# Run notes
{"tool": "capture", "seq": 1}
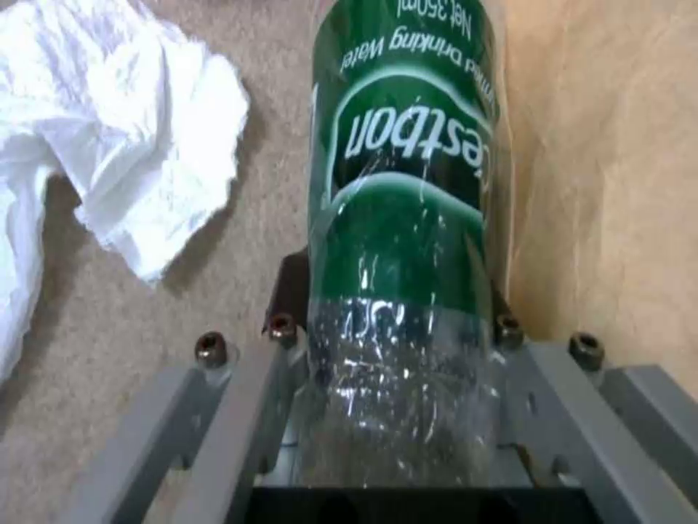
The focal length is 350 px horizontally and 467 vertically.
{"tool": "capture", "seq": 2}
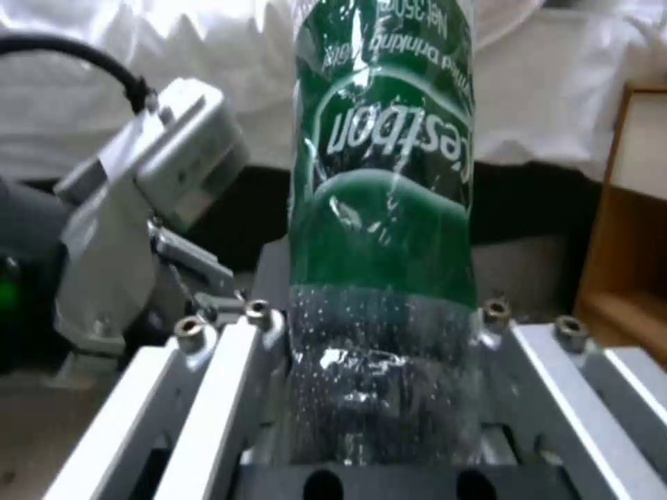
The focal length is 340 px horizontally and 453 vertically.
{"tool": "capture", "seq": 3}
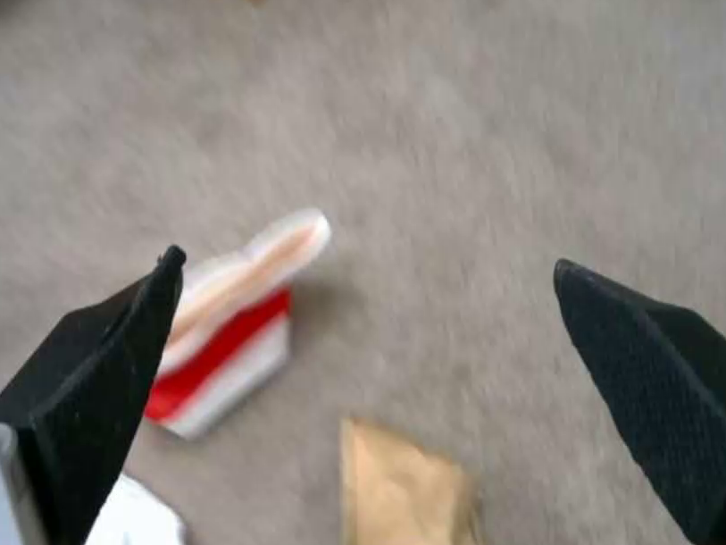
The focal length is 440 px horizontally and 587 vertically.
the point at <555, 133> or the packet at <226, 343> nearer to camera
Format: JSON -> {"answer": "packet at <226, 343>"}
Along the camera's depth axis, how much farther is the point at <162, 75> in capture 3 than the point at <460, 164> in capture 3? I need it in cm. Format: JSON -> {"answer_cm": 8.1}
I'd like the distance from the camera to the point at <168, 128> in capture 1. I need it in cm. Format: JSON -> {"answer_cm": 14.8}
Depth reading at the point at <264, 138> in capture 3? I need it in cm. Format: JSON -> {"answer_cm": 39.2}
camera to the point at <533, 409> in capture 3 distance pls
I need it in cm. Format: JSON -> {"answer_cm": 25.3}
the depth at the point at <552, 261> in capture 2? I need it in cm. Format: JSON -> {"answer_cm": 77.7}
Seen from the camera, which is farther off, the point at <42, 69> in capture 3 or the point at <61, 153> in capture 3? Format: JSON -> {"answer": "point at <42, 69> in capture 3"}
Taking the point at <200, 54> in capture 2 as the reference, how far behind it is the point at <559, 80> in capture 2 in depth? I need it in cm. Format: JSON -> {"answer_cm": 23.6}
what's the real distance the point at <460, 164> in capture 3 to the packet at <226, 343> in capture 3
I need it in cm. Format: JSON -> {"answer_cm": 22.5}
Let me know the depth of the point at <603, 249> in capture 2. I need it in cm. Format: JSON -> {"answer_cm": 77.3}
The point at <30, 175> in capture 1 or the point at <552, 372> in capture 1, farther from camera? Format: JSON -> {"answer": "point at <30, 175> in capture 1"}
